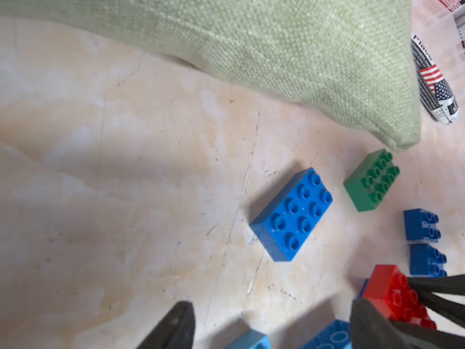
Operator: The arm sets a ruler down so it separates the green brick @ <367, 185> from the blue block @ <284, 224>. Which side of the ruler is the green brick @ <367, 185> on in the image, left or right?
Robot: right
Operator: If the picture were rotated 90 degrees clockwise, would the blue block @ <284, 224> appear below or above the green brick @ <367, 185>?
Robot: above
